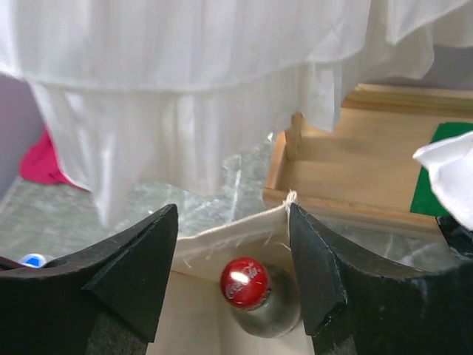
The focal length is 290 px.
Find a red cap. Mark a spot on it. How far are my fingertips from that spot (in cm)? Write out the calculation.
Where the fingertips would meet: pixel (231, 212), depth ~ 14.9 cm
Red cap: pixel (244, 279), depth ~ 15.6 cm
Ahead = object depth - fingertip depth = 15.6 - 14.9 = 0.7 cm
Right of the fingertips ~ 0.7 cm
Down from the fingertips ~ 3.7 cm
Total distance = sqrt(ahead**2 + right**2 + down**2) = sqrt(0.7**2 + 0.7**2 + 3.7**2) = 3.8 cm
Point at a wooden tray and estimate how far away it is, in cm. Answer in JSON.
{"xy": [353, 175], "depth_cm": 46.9}
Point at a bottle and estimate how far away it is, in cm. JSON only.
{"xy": [260, 291], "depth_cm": 15.3}
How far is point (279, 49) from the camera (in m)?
0.228
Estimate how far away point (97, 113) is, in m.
0.169
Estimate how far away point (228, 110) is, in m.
0.229
